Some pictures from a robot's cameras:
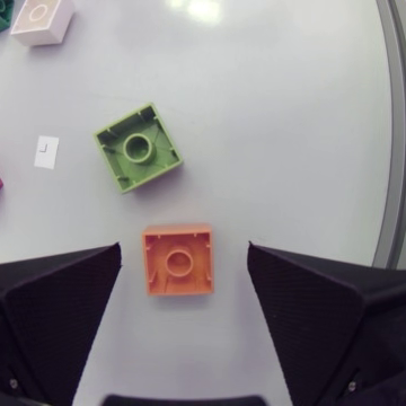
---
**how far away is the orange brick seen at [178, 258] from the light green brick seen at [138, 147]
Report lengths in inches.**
The light green brick seen at [138, 147] and the orange brick seen at [178, 258] are 2.2 inches apart.

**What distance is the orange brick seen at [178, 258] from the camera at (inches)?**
The orange brick seen at [178, 258] has a depth from the camera of 4.5 inches.

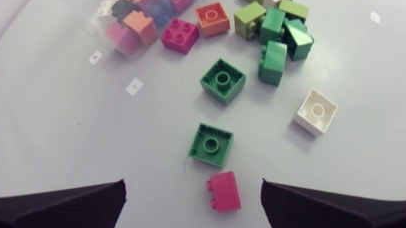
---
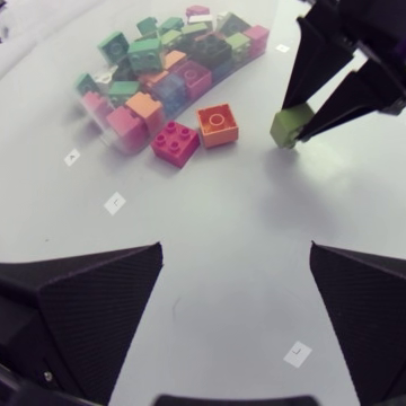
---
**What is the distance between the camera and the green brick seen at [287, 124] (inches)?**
The distance between the camera and the green brick seen at [287, 124] comes out to 7.5 inches.

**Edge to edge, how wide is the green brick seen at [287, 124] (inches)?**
The width of the green brick seen at [287, 124] is 0.9 inches.

